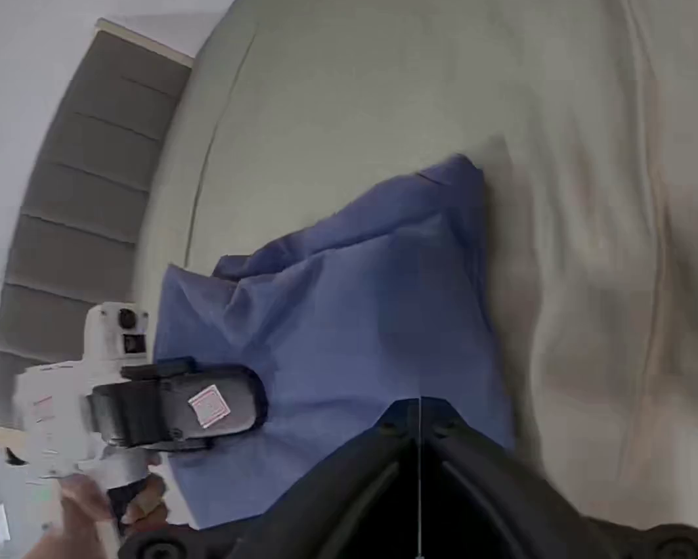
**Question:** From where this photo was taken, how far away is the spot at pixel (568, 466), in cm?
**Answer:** Around 10.9 centimetres

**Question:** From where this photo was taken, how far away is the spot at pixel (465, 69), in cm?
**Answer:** Around 16.7 centimetres

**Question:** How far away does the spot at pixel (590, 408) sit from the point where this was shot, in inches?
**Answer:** Around 4.2 inches

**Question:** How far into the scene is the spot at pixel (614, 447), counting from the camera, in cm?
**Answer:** Around 9.8 centimetres

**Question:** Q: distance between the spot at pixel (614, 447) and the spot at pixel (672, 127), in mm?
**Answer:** Around 117 millimetres

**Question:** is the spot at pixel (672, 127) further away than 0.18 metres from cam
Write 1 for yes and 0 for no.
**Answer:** 0

